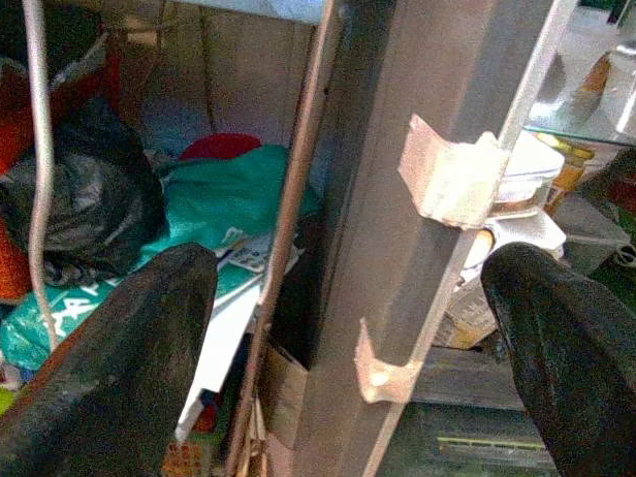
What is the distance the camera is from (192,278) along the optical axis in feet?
0.274

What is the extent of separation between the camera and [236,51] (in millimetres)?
646

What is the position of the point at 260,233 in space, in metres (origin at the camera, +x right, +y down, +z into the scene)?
(-0.073, -0.006, 0.540)

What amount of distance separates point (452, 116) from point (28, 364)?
47.1 centimetres

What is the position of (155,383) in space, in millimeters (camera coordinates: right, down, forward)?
(-26, 23, 68)

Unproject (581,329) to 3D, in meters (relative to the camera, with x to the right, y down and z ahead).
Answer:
(0.041, 0.014, 0.066)

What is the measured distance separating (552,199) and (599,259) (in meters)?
0.086

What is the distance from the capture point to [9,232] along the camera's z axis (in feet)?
1.283

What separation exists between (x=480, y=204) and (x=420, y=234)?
3.0 centimetres

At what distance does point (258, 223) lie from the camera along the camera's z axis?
0.536 metres

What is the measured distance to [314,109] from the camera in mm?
313

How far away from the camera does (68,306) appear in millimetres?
430

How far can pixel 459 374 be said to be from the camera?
0.444 m

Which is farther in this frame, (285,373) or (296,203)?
(285,373)

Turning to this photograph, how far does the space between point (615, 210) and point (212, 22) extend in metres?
0.594

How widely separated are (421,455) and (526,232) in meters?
0.276

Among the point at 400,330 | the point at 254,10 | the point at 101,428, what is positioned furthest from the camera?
the point at 254,10

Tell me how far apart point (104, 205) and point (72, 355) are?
40.8cm

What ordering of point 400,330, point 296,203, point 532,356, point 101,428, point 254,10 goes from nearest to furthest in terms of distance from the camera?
point 101,428 → point 532,356 → point 400,330 → point 254,10 → point 296,203

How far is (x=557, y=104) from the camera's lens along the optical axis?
33.9 centimetres

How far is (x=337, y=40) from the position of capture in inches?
11.30

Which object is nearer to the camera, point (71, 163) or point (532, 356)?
point (532, 356)

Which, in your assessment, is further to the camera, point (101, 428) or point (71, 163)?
point (71, 163)
